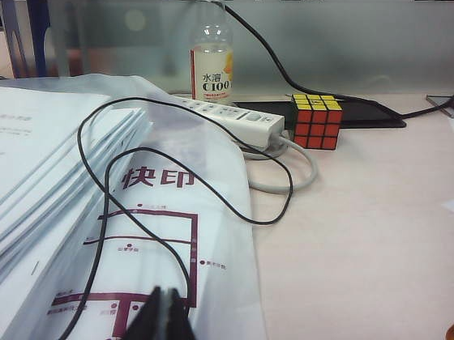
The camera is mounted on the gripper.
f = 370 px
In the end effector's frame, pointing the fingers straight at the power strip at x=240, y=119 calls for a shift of 56mm to the right and 121mm down.
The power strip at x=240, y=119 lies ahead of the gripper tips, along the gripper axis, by 372mm.
